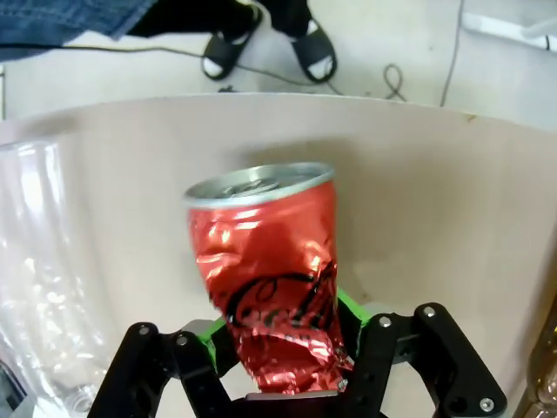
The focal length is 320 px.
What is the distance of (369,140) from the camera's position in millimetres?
133

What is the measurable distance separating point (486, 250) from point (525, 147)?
2.16 inches

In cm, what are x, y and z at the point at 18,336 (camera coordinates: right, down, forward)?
(-31.6, 14.8, 27.1)

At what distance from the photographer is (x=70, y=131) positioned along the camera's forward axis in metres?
0.161

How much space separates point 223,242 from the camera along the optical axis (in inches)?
4.19

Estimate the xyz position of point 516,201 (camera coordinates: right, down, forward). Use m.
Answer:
(0.116, -0.007, 0.124)

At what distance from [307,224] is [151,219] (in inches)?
4.01

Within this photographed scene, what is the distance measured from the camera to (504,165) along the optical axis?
0.398ft

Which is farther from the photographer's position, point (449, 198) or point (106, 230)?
point (106, 230)

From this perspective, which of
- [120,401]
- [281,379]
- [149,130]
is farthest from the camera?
[149,130]

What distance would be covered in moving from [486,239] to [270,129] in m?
0.118

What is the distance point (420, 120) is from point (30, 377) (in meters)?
0.528

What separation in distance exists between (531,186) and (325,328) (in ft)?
0.398

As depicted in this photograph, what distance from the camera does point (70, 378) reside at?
0.263 meters

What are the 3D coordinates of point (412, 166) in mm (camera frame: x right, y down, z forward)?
(60, -21, 132)

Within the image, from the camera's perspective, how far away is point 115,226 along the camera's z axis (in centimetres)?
17.5

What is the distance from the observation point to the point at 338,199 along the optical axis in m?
0.144

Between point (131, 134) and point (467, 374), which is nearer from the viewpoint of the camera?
point (467, 374)

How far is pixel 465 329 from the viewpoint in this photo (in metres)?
0.151

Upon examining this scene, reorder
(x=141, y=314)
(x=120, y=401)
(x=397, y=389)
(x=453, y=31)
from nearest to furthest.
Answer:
1. (x=120, y=401)
2. (x=397, y=389)
3. (x=141, y=314)
4. (x=453, y=31)

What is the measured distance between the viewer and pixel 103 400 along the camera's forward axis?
0.072 meters

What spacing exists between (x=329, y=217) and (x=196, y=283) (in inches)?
3.96
